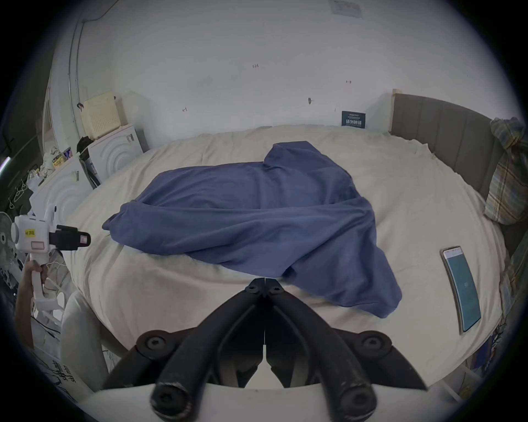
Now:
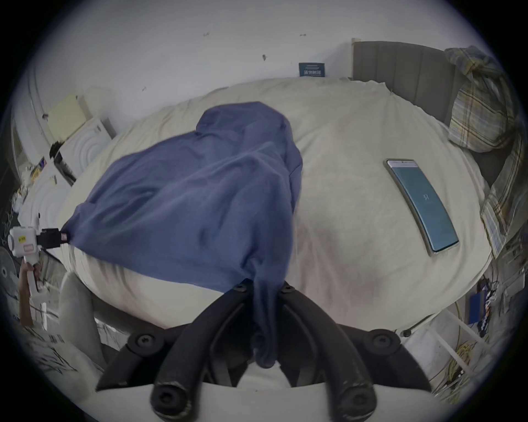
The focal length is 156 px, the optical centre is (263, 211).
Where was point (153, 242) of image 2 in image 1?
hidden
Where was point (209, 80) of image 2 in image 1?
[252, 115]
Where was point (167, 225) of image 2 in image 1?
hidden
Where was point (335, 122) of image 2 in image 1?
[400, 201]
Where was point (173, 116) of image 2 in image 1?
[217, 149]
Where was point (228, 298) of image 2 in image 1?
on the gripper
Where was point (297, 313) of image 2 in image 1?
on the gripper
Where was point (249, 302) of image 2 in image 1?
on the gripper
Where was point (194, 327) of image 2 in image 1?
on the gripper
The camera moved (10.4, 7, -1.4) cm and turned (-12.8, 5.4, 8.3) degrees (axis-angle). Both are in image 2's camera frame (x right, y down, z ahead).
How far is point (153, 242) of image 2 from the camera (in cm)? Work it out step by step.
Same point in image 1: hidden, so can't triangulate
Estimated depth ≈ 17.2 cm
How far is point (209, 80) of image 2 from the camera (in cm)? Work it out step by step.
Same point in image 1: (252, 115)
Lens distortion: too large to triangulate
Estimated depth ≈ 80.3 cm
